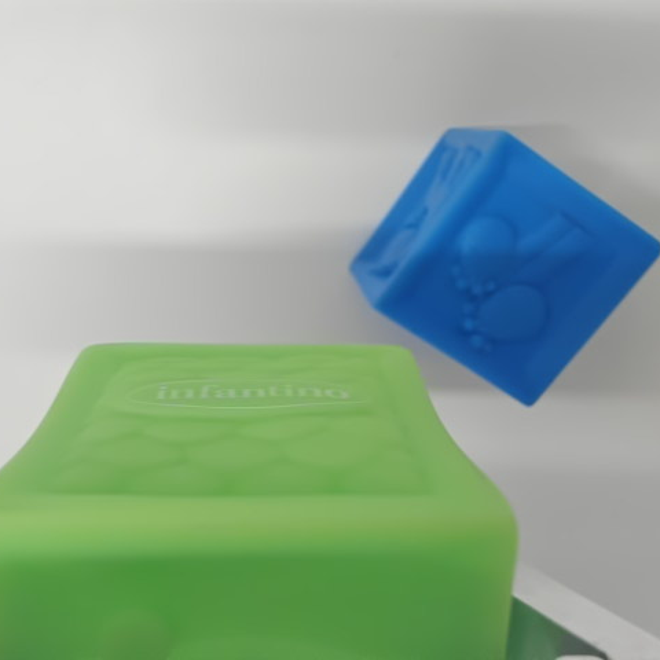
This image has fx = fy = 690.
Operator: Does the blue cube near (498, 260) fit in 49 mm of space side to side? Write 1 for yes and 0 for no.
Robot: 0
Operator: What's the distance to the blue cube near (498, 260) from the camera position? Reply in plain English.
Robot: The camera sees the blue cube near (498, 260) at a depth of 18.2 cm.
